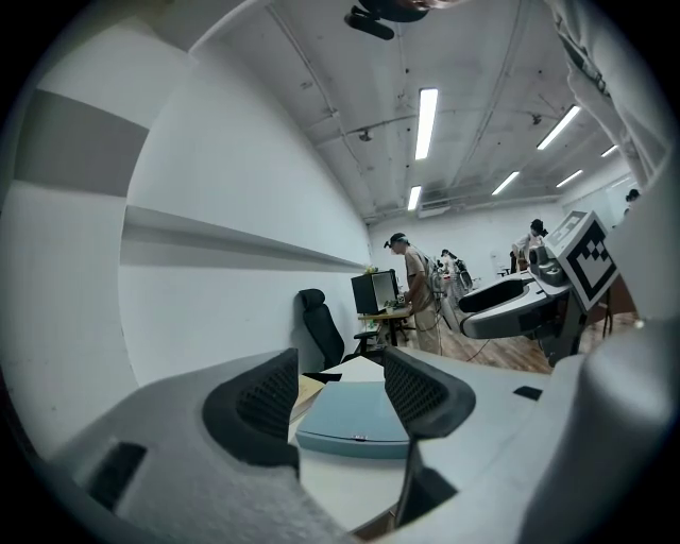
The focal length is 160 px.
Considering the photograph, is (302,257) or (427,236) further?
(427,236)

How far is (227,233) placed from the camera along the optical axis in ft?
2.193

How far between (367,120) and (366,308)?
2.476 meters

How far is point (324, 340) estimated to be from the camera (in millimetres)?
1201

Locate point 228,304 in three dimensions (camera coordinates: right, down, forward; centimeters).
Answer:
(-55.4, 18.1, 70.5)

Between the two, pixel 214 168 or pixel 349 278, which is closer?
pixel 214 168

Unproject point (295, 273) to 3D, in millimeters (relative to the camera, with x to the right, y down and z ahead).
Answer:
(-371, 42, 1350)

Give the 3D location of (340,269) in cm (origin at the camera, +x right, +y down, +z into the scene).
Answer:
(2.5, 1.0, 253.5)

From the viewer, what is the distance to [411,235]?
481.5cm

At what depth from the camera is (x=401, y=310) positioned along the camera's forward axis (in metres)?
1.739

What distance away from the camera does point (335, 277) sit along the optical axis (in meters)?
2.230

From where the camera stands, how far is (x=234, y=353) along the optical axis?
65.8 cm

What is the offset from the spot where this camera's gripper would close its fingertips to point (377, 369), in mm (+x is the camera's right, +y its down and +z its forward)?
(165, 397, 525)

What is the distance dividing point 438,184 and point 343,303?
4.121m

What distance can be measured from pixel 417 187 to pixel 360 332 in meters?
3.326

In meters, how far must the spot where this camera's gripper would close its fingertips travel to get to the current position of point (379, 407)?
0.406

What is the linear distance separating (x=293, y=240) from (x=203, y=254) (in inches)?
23.93

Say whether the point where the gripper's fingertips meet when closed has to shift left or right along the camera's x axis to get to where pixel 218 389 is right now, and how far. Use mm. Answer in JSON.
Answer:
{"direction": "left", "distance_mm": 52}

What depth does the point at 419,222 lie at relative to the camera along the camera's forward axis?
4781 mm

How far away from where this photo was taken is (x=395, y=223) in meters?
5.058

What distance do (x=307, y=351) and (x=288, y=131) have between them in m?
2.144

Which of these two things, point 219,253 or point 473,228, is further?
point 473,228

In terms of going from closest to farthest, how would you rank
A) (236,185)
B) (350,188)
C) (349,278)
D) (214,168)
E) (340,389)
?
(340,389)
(214,168)
(236,185)
(349,278)
(350,188)

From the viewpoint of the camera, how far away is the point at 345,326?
2241 millimetres

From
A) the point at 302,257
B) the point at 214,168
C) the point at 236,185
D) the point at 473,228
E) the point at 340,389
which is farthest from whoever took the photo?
the point at 473,228

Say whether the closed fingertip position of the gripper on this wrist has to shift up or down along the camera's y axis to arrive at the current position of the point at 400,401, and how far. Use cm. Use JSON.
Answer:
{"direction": "down", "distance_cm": 1.9}

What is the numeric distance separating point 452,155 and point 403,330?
386.2 cm
